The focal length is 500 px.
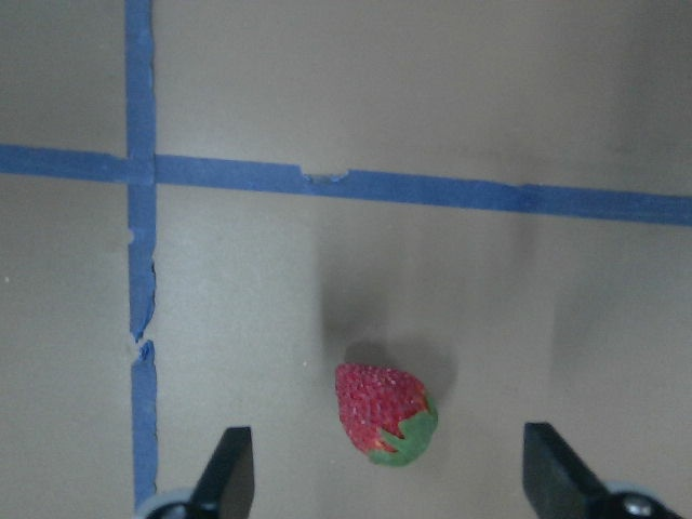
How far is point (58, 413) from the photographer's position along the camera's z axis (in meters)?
0.194

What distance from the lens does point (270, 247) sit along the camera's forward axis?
17.6cm

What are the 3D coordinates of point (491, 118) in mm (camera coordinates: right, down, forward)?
(47, -47, 164)

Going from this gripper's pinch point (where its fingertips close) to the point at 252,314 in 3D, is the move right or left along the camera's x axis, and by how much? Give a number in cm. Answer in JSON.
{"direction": "left", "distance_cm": 4.7}

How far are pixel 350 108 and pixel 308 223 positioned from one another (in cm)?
4.1

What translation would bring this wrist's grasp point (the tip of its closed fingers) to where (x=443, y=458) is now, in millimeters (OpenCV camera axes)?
(25, 19, 34)

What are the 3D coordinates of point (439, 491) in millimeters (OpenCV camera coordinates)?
(36, 91, 197)

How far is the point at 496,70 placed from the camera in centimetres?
16.0

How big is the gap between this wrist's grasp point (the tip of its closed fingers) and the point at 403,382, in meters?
0.021

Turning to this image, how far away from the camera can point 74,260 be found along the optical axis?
0.179 m

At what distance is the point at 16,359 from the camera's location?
18.9 centimetres

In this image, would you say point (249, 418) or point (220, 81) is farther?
point (249, 418)

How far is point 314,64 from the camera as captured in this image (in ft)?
0.530

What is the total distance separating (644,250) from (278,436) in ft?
0.489

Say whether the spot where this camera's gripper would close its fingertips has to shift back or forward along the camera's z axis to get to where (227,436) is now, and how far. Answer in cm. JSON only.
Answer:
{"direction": "back", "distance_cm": 1.8}

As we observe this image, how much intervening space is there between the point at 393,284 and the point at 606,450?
0.105 metres

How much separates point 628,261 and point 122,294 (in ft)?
0.588

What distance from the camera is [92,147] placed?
0.170 metres

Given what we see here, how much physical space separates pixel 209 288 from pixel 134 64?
78 mm

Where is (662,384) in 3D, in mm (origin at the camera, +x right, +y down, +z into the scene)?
(116, 45, 184)

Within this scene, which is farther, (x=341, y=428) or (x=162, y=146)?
(x=341, y=428)

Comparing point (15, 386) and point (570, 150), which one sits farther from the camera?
point (15, 386)

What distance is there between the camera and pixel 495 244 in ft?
0.569

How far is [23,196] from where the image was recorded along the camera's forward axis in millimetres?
174
